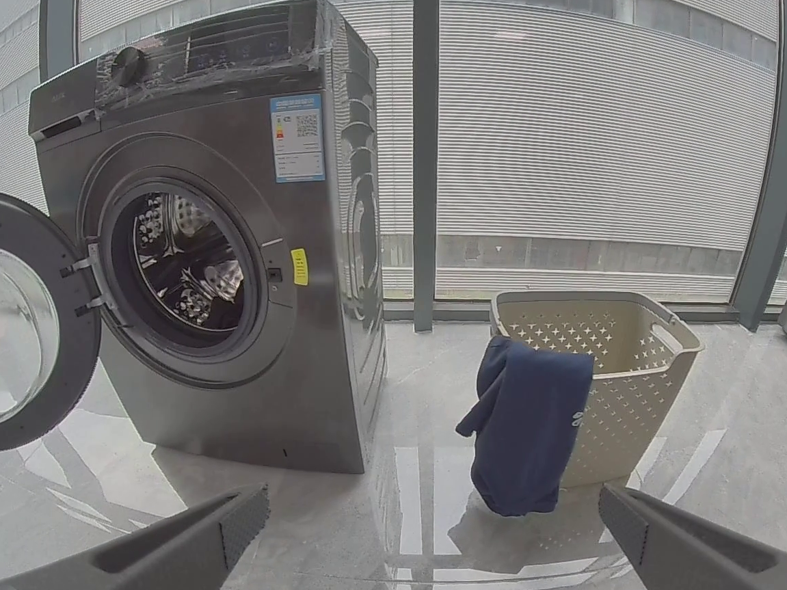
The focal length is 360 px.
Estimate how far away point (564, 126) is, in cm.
110.1
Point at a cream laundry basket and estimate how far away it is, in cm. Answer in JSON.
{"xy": [640, 349], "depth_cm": 73.5}
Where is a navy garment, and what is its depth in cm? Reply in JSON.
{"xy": [526, 418], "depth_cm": 51.5}
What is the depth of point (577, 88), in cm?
103.8
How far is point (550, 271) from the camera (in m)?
1.348
